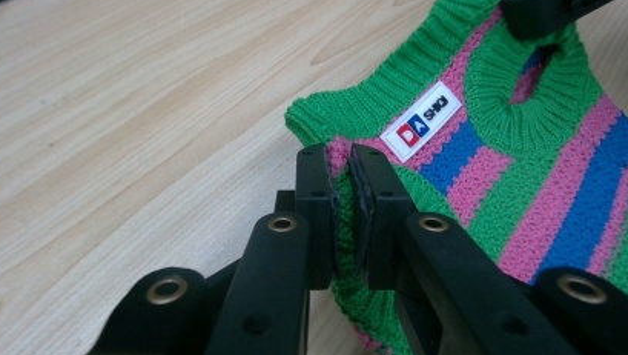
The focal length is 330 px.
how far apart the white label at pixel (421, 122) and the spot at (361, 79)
approx. 6.5 cm

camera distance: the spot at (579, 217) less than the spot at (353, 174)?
no

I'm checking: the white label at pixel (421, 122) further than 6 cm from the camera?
yes

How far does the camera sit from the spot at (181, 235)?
approx. 13.8 cm

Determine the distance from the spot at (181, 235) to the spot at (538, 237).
approx. 13.6 cm

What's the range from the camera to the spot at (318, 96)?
approx. 12.4 cm

